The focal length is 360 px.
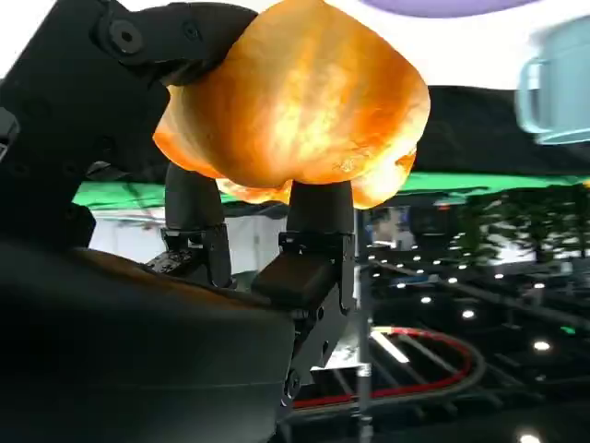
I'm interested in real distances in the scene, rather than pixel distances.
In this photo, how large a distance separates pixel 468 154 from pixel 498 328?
456.6 centimetres

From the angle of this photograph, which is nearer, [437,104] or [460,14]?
[460,14]

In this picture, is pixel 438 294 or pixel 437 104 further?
pixel 438 294

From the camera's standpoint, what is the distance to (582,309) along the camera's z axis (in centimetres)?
411.7

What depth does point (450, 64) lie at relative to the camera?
1.229 feet

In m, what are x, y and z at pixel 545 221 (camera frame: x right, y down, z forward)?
(2.715, -0.033, 3.885)

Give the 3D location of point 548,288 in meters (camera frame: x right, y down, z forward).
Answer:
(3.040, 0.761, 4.285)

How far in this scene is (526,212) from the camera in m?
3.859

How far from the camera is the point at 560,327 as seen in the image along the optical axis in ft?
13.849

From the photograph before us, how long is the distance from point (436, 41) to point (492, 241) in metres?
4.161

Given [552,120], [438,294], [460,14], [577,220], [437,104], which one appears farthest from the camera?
[438,294]

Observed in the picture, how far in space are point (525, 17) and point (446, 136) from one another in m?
0.476

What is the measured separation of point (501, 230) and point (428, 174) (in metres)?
3.702

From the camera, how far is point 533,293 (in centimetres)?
437.7

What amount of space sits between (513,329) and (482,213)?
1.689 m

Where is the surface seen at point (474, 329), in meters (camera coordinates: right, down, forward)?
(2.295, 1.347, 4.600)

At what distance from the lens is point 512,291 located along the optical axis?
449.5cm

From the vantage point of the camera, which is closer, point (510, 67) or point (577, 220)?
point (510, 67)

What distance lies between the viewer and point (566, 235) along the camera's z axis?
3928mm

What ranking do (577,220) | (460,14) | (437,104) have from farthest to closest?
(577,220) → (437,104) → (460,14)

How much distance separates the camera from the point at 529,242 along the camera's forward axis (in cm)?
394.7

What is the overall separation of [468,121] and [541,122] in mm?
465

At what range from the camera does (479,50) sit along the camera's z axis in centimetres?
34.4
